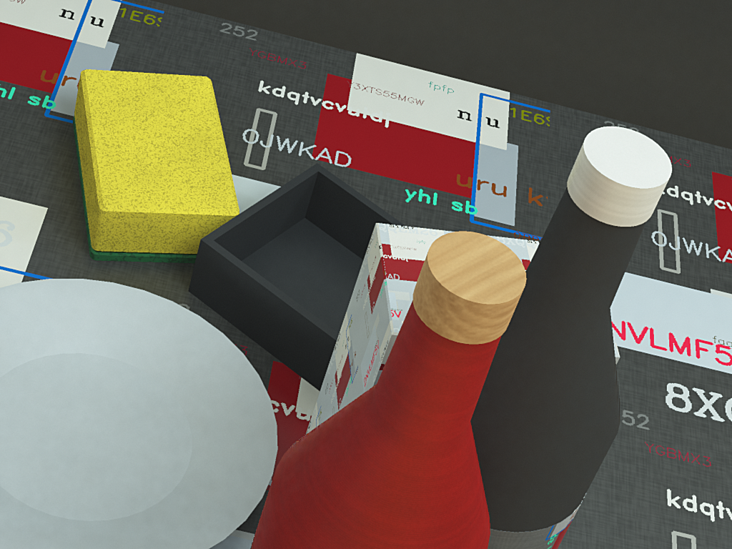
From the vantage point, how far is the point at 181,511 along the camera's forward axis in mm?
783

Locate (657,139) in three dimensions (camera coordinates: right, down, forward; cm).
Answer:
(18.4, -8.5, 109.1)

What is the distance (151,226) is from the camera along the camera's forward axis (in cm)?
88.6

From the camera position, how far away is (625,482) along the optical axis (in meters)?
0.874

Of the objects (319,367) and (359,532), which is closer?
(359,532)

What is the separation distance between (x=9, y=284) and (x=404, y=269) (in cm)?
25.2

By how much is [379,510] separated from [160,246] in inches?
14.99

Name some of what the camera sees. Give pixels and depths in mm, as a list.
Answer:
- sponge (151,165): 901 mm

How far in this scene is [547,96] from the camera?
3.986 feet

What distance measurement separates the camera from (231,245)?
0.895m

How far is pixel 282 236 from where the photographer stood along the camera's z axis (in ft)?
3.080

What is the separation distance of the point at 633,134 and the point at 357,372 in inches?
8.14

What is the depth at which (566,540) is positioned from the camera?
838 mm

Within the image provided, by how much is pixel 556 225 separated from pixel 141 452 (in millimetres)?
303

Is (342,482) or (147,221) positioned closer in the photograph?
(342,482)

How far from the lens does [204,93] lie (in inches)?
37.56

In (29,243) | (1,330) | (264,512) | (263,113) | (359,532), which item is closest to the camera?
(359,532)

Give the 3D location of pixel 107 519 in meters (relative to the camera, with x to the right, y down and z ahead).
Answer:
(-0.116, 0.110, 0.777)
